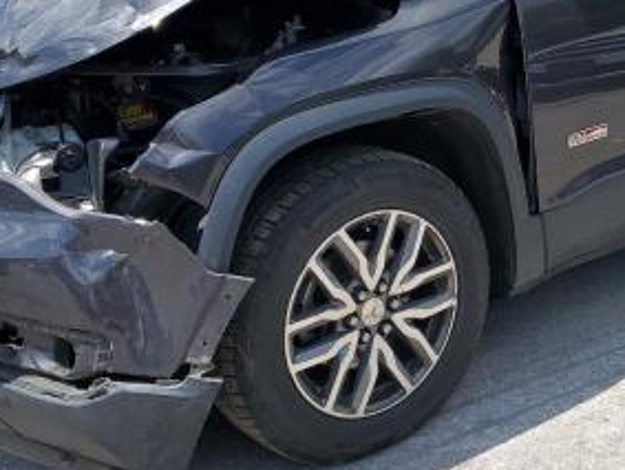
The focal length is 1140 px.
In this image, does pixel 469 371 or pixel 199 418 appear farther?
pixel 469 371

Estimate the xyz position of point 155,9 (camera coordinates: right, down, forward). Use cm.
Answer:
(-36, -53, 269)

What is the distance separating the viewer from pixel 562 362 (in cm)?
364

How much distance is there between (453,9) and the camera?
3041mm

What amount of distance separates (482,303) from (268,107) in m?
0.90

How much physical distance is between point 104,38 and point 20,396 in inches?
32.6

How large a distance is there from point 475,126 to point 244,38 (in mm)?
680

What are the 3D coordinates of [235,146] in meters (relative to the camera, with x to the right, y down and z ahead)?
(-0.18, -0.21, 2.69)

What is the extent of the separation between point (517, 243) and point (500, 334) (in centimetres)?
69

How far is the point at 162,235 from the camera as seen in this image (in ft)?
8.59

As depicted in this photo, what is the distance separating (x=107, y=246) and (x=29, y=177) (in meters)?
0.34

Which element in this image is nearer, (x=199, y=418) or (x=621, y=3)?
(x=199, y=418)

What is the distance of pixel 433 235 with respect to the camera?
10.0ft

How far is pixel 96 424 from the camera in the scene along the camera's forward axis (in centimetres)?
267

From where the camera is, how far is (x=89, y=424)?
8.75 feet

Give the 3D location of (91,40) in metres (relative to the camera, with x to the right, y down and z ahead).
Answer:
(-0.51, -0.45, 2.70)

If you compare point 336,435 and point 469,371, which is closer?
point 336,435

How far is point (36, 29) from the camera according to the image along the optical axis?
2.79m

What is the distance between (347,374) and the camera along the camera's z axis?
9.96 feet

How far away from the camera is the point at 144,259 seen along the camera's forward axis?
8.56ft

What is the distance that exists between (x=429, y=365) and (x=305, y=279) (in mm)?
499
